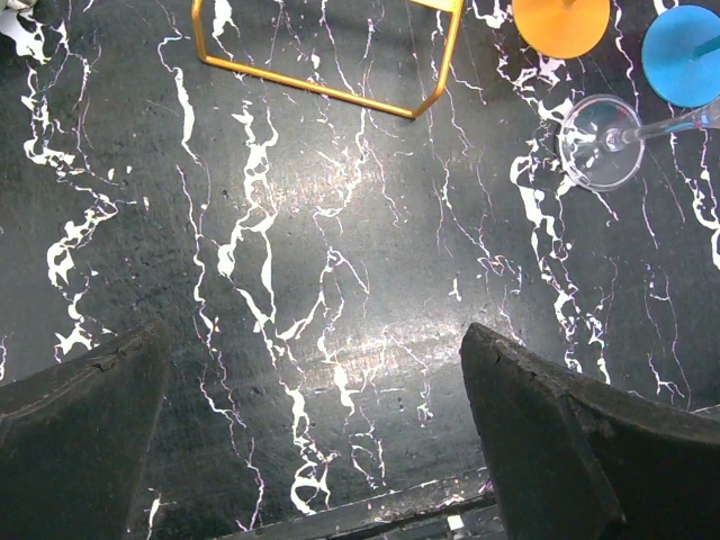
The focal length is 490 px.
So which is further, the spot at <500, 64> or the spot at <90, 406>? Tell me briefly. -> Looks like the spot at <500, 64>.
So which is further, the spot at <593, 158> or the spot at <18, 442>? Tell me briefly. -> Looks like the spot at <593, 158>.
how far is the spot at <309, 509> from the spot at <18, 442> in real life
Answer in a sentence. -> The distance is about 29.7 centimetres.
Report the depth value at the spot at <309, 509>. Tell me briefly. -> Approximately 33.3 centimetres.
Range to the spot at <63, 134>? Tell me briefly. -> Roughly 29.7 centimetres.
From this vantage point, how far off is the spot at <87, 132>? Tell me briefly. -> Approximately 30.0 centimetres.
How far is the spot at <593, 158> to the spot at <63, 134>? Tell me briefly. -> 36.7 centimetres or so.
